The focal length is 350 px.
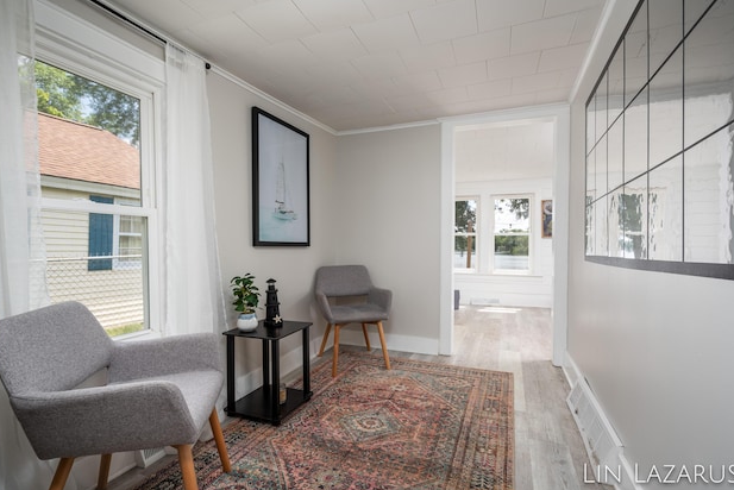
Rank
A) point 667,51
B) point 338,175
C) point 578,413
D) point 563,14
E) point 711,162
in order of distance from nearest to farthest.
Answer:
point 711,162 < point 667,51 < point 563,14 < point 578,413 < point 338,175

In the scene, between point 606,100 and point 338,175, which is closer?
point 606,100

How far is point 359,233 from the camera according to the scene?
3794 mm

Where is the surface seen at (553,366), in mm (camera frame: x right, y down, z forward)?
(1657, 1080, 3103)

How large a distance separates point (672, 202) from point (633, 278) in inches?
18.8

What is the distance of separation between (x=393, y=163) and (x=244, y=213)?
1.67 meters

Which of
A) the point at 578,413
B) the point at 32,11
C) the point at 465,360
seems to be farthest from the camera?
the point at 465,360

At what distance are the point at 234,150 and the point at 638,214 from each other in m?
2.40

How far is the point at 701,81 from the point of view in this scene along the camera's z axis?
37.3 inches

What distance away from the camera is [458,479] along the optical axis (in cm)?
164

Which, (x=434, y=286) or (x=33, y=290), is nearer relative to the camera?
(x=33, y=290)

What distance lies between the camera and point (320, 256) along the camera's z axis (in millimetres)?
3616

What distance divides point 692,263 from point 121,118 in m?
2.52

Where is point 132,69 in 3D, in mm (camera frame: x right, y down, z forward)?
(-1232, -923, 1858)

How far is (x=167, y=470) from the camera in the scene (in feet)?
5.62

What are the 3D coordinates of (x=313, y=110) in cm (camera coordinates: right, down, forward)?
(-48, -122, 317)

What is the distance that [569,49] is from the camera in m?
2.13

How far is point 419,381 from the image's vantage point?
278 centimetres

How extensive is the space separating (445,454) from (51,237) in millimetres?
2158

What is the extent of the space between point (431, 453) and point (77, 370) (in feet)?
5.45

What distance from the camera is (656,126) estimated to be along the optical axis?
124 centimetres

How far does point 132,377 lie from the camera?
5.38ft

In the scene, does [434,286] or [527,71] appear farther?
[434,286]
